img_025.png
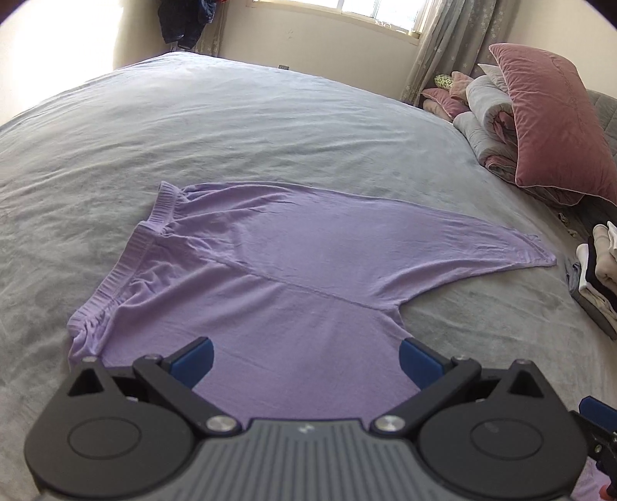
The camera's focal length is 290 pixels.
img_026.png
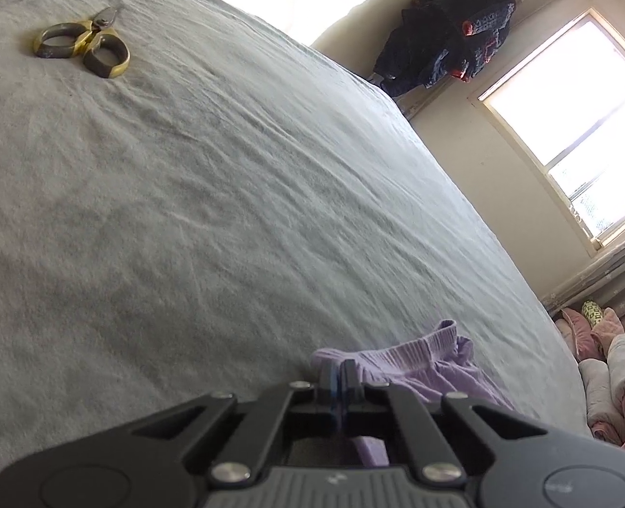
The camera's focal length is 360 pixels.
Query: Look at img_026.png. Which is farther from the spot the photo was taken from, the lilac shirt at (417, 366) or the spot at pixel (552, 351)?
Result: spot at pixel (552, 351)
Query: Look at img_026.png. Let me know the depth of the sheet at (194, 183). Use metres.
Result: 0.222
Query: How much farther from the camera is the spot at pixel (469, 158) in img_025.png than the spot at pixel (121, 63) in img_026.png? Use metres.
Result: 0.537
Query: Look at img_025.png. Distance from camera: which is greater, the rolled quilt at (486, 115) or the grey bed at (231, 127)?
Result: rolled quilt
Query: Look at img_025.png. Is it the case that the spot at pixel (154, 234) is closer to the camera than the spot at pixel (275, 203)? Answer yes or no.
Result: yes
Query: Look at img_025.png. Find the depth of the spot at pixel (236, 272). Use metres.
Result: 0.249
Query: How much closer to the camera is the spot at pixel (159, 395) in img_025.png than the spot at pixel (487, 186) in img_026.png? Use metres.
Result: 2.166
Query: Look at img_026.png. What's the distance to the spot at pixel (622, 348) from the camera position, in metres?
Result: 0.921
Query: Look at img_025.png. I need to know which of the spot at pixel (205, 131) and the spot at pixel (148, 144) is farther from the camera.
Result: spot at pixel (205, 131)
